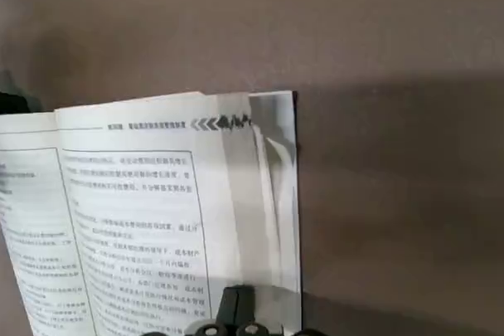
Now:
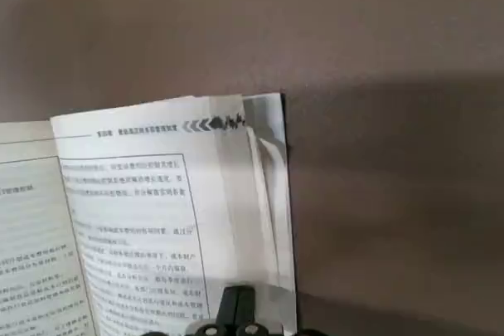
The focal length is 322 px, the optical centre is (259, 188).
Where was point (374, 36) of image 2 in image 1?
[383, 34]
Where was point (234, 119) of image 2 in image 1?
[240, 118]
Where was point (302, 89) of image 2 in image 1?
[308, 87]
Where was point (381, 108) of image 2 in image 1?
[390, 107]
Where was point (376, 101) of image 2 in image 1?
[385, 100]
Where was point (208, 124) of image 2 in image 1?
[215, 124]
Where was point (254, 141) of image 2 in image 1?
[260, 141]
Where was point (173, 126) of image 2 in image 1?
[182, 123]
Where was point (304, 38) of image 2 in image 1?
[311, 36]
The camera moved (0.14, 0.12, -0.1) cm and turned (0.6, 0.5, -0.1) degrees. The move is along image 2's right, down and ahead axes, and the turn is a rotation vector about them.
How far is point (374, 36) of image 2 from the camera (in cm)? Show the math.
Match in image 1: (383, 34)
Lens distortion: small
Corrected for the turn = (383, 34) rotated by (-0.6, -0.5, 0.1) degrees = (379, 39)
Shift in x = 379 - 374 = 5 px, too small to triangulate
Estimated depth ~ 10.5 cm
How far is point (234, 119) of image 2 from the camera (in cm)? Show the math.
Match in image 1: (240, 118)
Lens distortion: small
Corrected for the turn = (240, 118) rotated by (-0.6, -0.5, 0.1) degrees = (237, 121)
Shift in x = 237 - 234 = 3 px, too small to triangulate
Estimated depth ~ 13.5 cm
